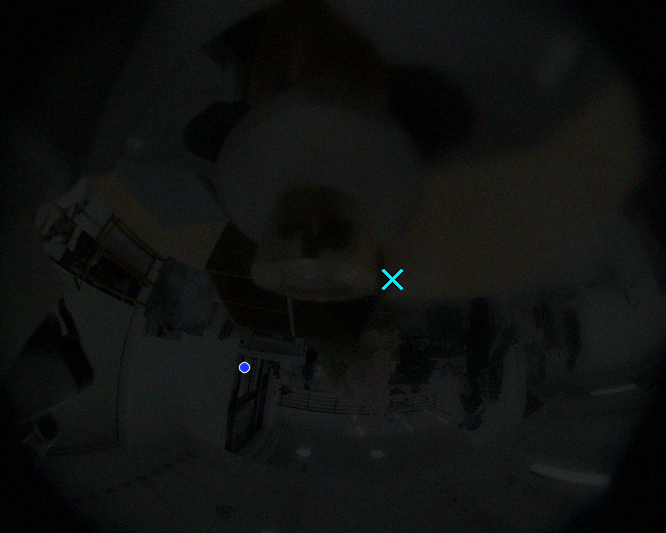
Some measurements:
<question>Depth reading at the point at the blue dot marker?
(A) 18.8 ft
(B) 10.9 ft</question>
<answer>B</answer>
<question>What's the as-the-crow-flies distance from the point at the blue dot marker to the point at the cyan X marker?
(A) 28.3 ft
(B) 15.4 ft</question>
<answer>B</answer>
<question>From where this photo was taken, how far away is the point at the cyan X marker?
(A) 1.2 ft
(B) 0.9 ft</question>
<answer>B</answer>
